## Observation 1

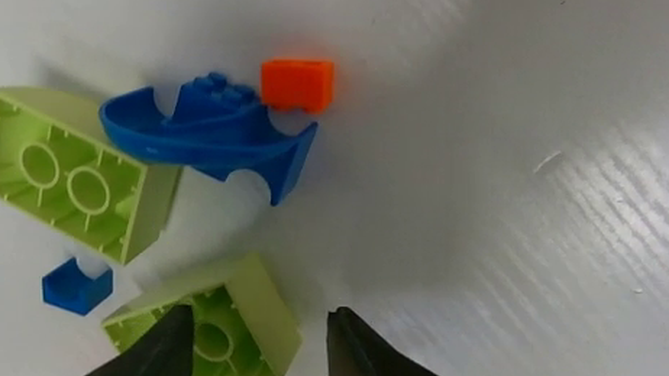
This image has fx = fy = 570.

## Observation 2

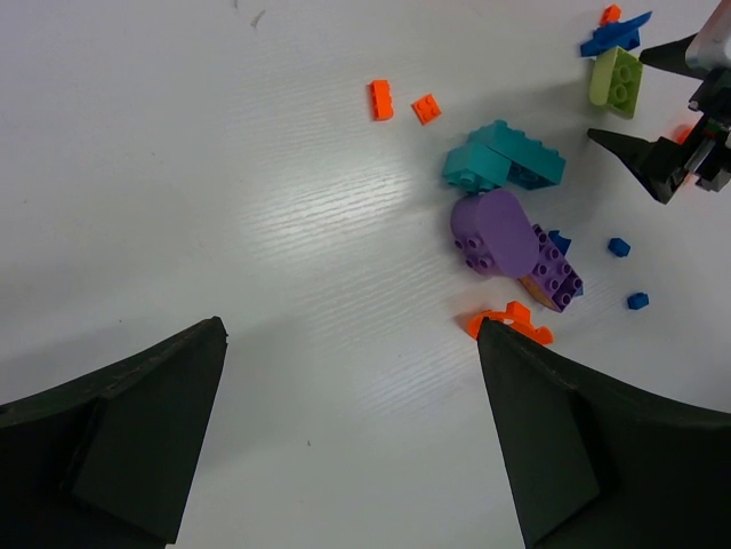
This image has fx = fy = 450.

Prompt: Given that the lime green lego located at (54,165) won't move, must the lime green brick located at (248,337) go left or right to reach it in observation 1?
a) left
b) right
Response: a

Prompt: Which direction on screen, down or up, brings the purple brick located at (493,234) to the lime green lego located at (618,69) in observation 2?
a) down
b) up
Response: b

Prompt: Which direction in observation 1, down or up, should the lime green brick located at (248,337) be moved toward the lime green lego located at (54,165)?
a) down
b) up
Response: b

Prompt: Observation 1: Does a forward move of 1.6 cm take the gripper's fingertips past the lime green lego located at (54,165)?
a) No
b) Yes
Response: a

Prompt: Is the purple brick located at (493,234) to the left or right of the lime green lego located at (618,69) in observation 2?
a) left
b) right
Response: a

